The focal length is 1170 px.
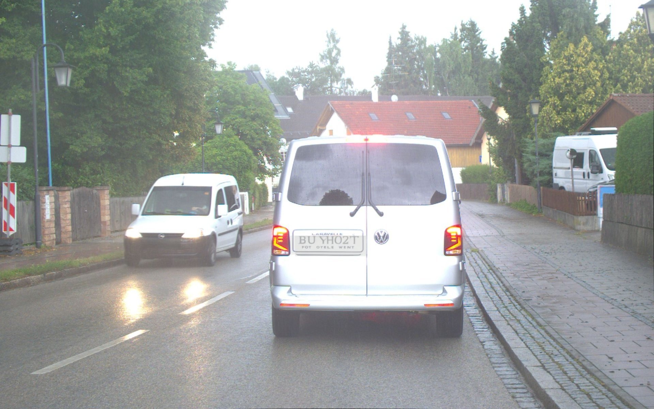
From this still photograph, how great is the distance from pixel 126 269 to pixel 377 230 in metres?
11.3

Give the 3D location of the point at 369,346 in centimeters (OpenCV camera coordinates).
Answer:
(41, 131, 1056)

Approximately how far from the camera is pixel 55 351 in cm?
1063

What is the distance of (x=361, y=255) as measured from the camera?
413 inches

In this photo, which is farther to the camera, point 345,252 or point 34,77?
point 34,77

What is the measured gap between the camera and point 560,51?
156 ft

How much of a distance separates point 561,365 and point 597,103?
37.4 metres

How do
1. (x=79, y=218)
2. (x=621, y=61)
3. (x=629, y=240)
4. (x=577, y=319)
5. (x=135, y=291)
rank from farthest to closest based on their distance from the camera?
(x=621, y=61) > (x=79, y=218) > (x=629, y=240) > (x=135, y=291) > (x=577, y=319)

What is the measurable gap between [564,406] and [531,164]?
44.6 m

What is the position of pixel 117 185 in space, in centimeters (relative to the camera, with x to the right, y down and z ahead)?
(-606, -44, 3413)

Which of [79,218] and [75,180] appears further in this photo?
[75,180]

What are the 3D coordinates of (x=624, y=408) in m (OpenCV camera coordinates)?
(1.91, 1.31, 7.41)

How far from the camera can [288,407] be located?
793 centimetres

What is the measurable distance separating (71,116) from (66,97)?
827 mm

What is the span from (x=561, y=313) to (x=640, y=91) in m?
33.6

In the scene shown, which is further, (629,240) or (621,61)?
(621,61)

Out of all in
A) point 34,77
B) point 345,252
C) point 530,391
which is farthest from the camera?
point 34,77

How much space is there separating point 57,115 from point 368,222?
2048 centimetres

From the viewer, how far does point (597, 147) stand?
37.6 m

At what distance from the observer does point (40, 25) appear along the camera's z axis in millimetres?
34408

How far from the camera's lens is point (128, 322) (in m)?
12.8

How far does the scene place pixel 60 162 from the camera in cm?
3302

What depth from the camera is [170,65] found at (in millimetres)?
34979
